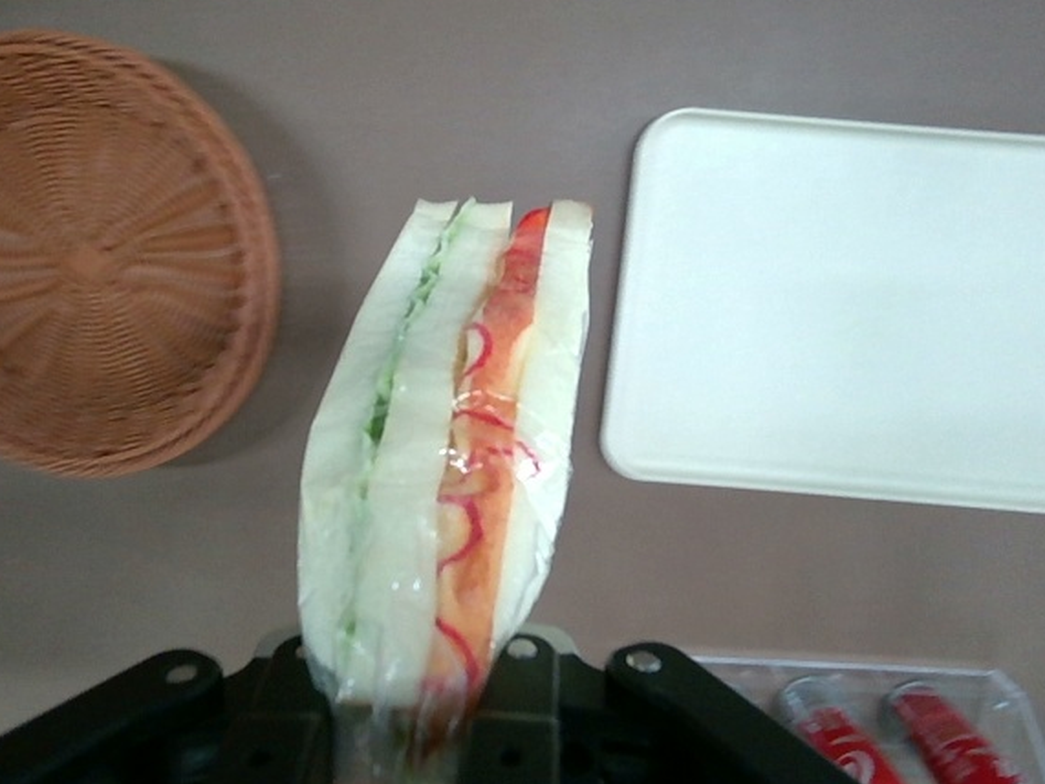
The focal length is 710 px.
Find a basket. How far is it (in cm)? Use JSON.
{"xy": [70, 253], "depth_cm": 50.3}
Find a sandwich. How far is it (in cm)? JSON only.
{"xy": [445, 473], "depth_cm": 11.9}
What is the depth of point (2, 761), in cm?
9.1
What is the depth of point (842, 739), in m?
0.519
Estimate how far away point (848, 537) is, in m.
0.542
